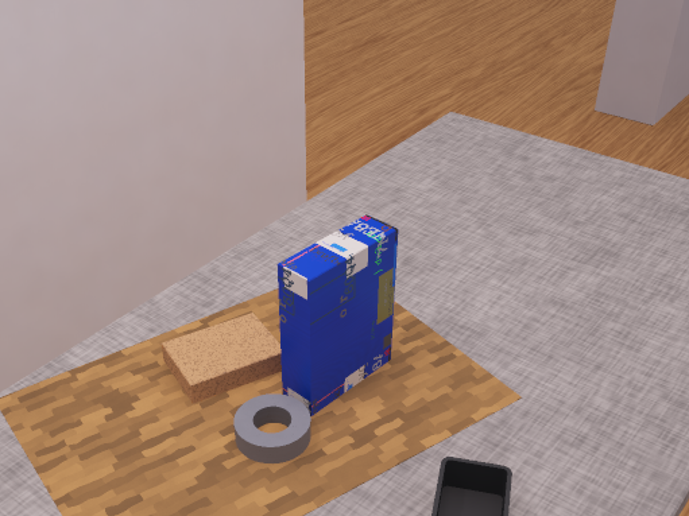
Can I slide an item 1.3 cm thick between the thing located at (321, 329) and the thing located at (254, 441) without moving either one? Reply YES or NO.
NO.
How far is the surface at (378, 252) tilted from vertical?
0 deg.
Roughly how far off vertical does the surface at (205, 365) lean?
90 deg.
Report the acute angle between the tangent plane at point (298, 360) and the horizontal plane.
90 deg.
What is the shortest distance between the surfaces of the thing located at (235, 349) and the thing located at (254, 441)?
3.8 cm.
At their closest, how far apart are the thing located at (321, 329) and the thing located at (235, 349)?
2.5 cm.
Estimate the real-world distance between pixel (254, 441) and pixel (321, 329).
10.5 cm.
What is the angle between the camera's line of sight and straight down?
57 deg.
